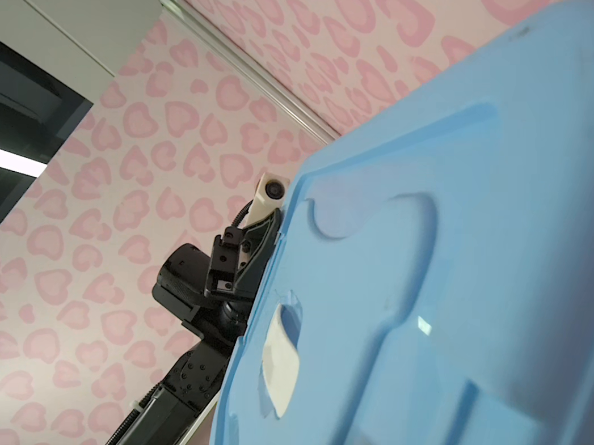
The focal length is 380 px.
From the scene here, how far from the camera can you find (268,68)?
34.31 inches

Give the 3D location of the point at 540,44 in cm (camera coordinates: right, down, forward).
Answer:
(4.2, -2.9, 6.1)

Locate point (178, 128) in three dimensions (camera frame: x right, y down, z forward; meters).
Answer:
(-0.241, -0.184, 0.922)

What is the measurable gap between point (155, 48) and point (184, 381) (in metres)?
0.72

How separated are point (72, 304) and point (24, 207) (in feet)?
0.69

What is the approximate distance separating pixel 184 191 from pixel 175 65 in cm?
25.5

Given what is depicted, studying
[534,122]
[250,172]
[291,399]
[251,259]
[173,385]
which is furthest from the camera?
[250,172]

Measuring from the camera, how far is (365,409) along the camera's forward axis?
0.10m

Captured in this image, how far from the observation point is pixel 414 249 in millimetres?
92

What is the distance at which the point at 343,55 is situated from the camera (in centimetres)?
57.3

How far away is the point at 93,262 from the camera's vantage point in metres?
0.92

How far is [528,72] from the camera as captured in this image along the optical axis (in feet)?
0.20

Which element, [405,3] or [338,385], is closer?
[338,385]

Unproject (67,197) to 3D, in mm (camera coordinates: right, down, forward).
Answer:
(-464, -42, 933)

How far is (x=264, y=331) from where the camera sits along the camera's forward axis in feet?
0.86

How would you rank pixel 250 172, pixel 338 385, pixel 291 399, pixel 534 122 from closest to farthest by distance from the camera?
1. pixel 534 122
2. pixel 338 385
3. pixel 291 399
4. pixel 250 172

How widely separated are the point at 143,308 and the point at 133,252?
0.379 ft

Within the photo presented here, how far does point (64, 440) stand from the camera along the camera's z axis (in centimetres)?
88.8

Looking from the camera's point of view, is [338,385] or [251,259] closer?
[338,385]

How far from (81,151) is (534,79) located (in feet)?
3.30

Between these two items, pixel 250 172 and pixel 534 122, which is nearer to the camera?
pixel 534 122

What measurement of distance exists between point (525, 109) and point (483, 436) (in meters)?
0.06

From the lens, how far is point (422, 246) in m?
0.09
